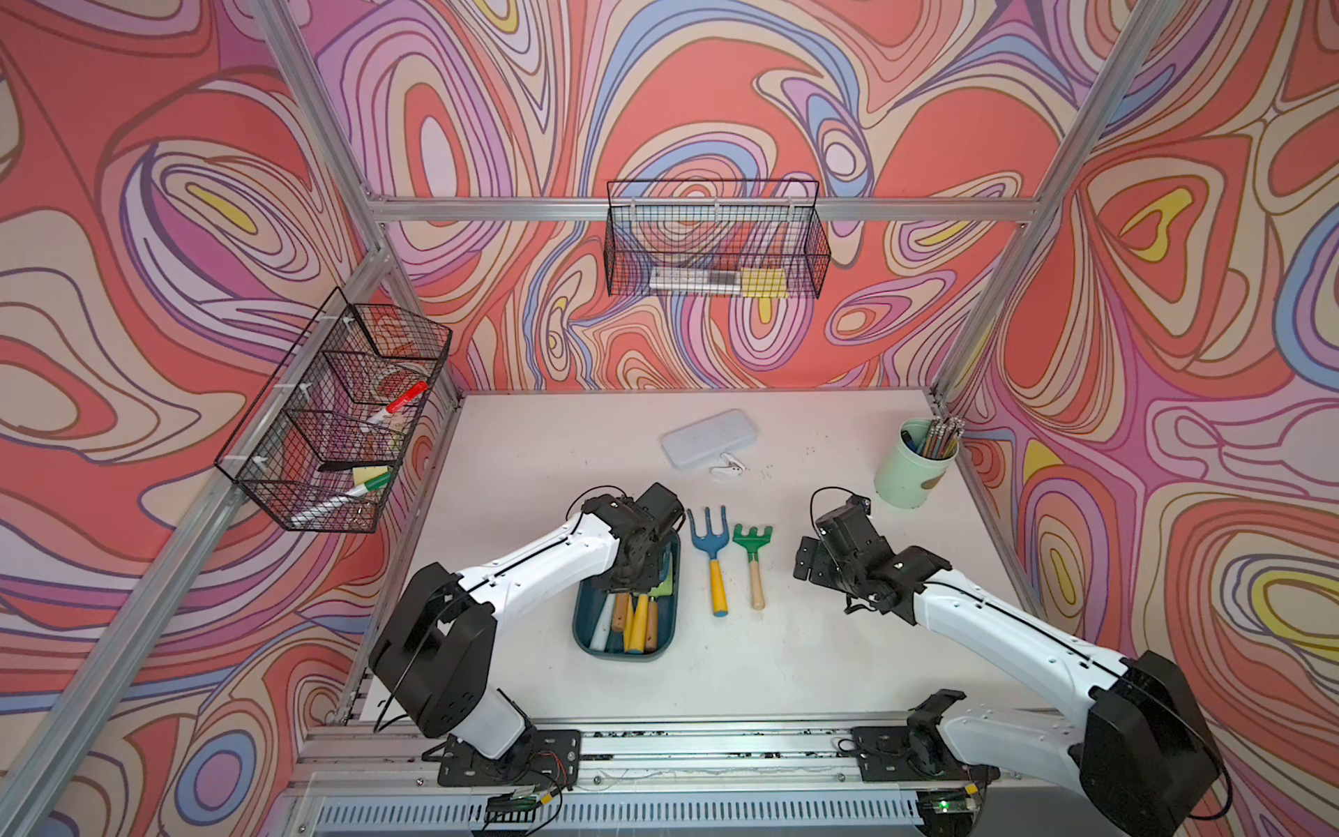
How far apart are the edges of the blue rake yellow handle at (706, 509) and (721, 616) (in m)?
0.213
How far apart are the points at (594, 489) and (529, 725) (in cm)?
33.1
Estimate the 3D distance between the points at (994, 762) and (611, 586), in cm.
51.0
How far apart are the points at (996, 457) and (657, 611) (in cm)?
76.9
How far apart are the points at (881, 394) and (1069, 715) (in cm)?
91.3
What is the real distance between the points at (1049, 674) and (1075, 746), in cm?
9.4
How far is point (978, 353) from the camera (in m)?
1.129
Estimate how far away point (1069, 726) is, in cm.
45.5
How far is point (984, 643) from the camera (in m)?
0.514
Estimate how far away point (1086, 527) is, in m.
0.830
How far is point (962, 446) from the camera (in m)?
1.186
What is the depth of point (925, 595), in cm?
56.4
